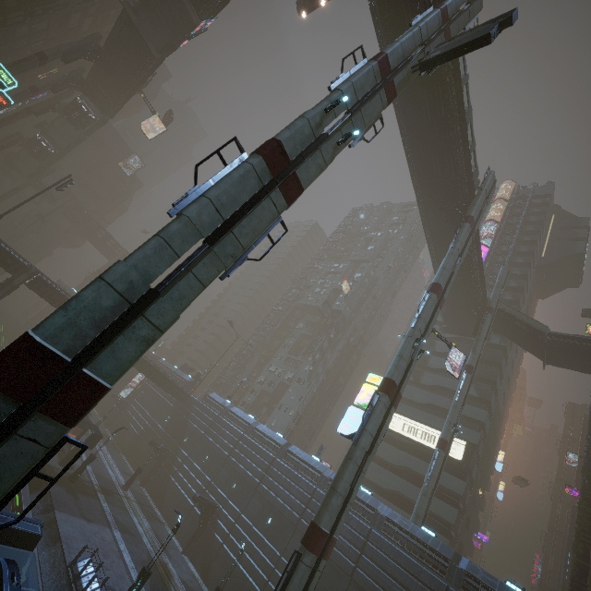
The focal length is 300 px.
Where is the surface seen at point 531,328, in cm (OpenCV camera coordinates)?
(2800, 389, 3506)

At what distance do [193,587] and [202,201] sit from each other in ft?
108

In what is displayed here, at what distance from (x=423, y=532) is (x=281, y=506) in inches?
506

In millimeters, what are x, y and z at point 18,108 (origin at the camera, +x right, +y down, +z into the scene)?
(-74524, -50388, 79625)

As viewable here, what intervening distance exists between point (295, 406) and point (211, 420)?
1749 cm

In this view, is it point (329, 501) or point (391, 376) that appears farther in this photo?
point (391, 376)

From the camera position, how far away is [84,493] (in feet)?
87.4

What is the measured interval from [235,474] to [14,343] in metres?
33.7

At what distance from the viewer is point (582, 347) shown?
31.7 meters

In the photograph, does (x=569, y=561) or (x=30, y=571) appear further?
(x=569, y=561)

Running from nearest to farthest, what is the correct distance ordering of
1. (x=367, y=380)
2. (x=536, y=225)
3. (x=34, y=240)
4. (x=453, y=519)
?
1. (x=367, y=380)
2. (x=453, y=519)
3. (x=536, y=225)
4. (x=34, y=240)

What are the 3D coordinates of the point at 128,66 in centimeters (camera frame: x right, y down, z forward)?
(-2230, -3070, 3953)

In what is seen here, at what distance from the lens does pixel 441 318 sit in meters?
49.9

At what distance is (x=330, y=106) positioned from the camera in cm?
1184

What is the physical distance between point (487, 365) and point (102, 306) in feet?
160

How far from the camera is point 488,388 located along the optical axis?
40156 mm

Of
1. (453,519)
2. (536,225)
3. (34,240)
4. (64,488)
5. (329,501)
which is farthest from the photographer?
(34,240)

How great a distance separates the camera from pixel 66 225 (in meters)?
77.8

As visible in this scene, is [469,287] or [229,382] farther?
[229,382]

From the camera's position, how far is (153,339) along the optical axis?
26.2 ft

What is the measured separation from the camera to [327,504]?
1552 cm

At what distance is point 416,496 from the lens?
34.2 meters

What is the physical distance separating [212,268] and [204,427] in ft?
125
